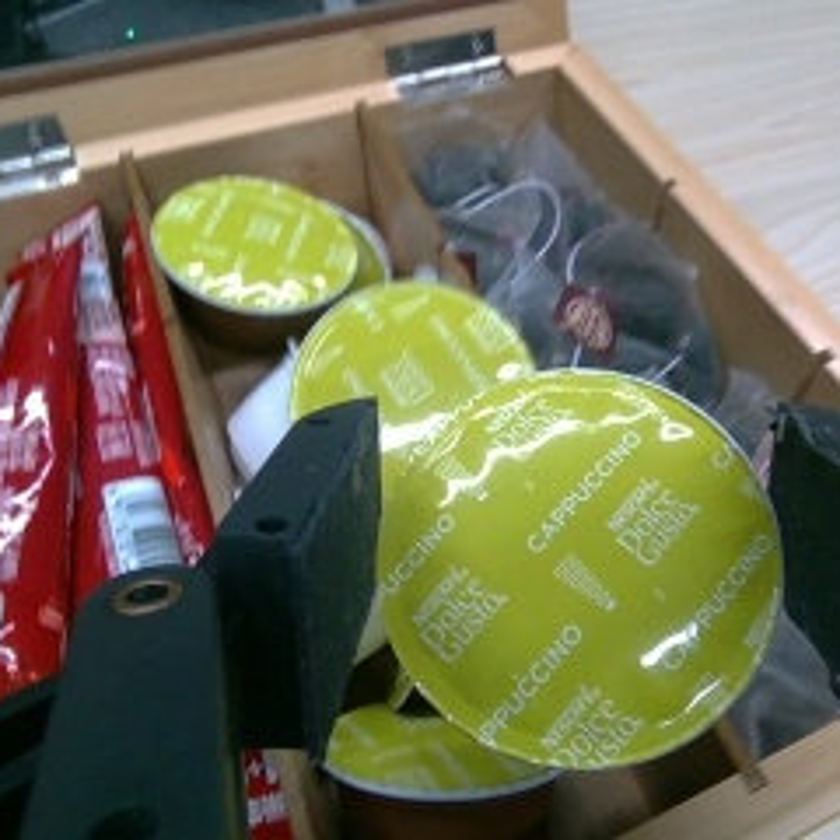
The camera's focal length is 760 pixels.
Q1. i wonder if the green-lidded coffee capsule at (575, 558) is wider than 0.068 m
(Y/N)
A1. N

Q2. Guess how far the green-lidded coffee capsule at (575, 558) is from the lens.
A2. Roughly 84 mm.

